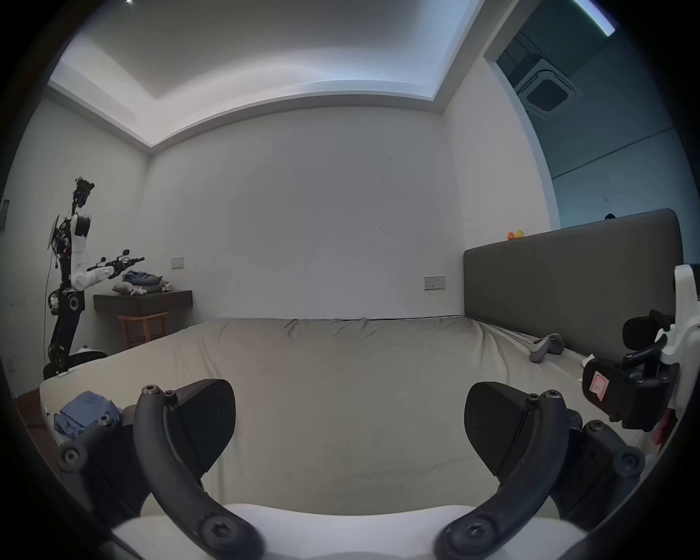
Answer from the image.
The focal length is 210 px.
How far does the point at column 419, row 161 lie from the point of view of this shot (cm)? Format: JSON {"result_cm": 145.0}
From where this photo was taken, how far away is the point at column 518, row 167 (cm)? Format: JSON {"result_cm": 77.7}
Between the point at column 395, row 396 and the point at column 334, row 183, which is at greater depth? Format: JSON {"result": "point at column 334, row 183"}
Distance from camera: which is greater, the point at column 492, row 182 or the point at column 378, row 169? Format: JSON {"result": "point at column 378, row 169"}
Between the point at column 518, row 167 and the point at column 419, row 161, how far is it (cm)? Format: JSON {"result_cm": 84.0}
